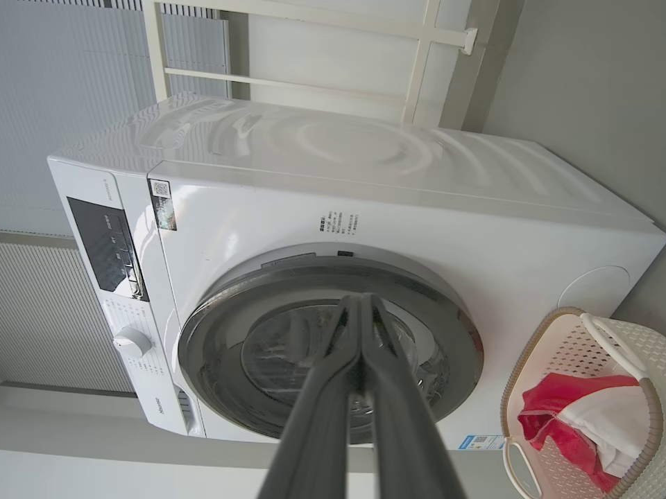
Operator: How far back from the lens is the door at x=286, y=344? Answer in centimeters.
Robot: 51 centimeters
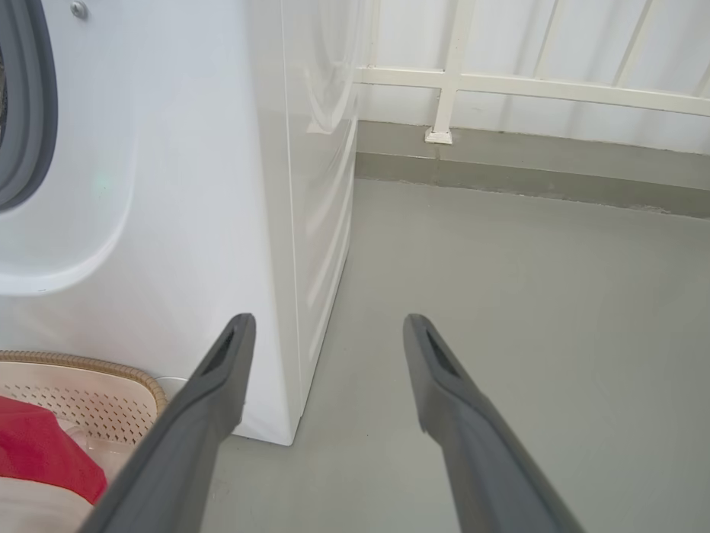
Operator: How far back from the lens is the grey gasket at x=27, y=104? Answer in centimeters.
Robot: 23 centimeters
